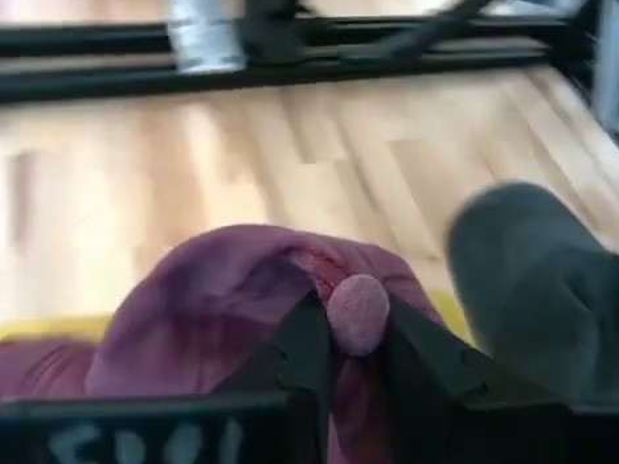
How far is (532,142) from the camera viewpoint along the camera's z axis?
1.405 feet

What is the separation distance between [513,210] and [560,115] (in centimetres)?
19.8

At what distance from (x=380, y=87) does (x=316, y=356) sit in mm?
393

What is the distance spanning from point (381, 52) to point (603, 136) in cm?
26.4

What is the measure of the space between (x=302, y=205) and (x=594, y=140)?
0.34 m

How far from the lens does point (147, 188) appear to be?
1.022ft

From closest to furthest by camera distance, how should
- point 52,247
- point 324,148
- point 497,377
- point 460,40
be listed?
1. point 497,377
2. point 52,247
3. point 324,148
4. point 460,40

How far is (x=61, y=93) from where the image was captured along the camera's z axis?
336mm

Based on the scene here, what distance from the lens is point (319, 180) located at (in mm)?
346

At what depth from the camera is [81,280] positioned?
0.27m

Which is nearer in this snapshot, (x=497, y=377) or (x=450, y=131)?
(x=497, y=377)

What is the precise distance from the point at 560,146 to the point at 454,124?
0.12 m

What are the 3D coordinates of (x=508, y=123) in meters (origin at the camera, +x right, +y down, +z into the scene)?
(0.205, -0.112, 0.435)

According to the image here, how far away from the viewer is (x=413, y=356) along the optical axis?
0.07 m

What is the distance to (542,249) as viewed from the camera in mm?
310

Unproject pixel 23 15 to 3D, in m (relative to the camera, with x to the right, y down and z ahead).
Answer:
(-0.243, -0.184, 0.368)

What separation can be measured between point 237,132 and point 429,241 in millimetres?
179

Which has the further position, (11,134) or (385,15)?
(385,15)

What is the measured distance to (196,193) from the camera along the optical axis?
0.32 metres

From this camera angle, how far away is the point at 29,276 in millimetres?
265

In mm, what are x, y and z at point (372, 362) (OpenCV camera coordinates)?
(14, 29, 93)

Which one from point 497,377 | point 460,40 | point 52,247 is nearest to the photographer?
point 497,377

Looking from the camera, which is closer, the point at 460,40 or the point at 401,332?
the point at 401,332
